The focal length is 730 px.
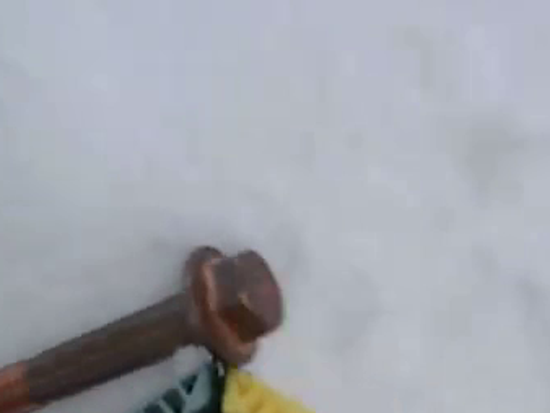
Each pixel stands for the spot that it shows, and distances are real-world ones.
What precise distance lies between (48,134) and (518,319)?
88mm

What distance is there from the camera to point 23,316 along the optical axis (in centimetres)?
13.4

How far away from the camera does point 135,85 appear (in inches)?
4.91

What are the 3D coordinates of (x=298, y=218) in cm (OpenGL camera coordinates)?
(0.4, -0.2, -12.7)

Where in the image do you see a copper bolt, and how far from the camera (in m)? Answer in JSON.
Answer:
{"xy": [95, 353], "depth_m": 0.130}

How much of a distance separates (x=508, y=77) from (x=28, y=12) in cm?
7.9

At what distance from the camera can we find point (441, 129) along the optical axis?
12.3cm

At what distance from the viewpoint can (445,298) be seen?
0.421 ft

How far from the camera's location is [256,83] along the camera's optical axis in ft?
0.41

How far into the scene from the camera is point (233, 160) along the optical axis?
0.13m

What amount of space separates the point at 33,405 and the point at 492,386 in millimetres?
85

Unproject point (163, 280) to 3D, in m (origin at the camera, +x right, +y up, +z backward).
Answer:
(-0.020, -0.013, -0.131)

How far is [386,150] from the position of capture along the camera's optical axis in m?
0.12

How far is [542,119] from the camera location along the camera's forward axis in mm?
122
